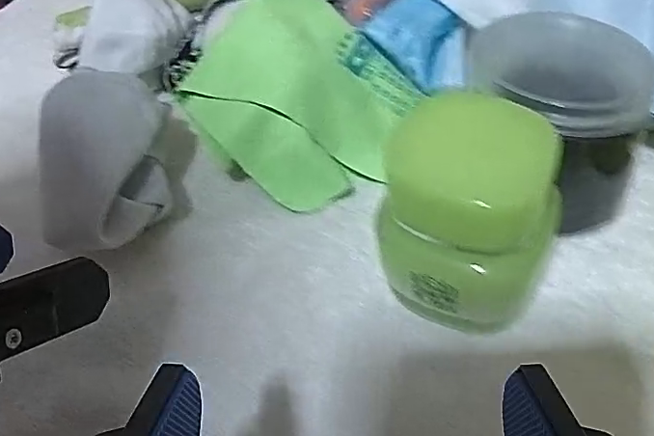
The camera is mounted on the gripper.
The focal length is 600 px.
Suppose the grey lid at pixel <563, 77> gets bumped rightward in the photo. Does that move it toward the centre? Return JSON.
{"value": "no"}
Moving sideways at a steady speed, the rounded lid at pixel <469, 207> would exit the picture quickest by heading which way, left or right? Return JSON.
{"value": "right"}
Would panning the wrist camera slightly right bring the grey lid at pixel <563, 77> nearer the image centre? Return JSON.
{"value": "yes"}
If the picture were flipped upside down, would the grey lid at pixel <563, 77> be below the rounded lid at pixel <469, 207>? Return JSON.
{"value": "yes"}
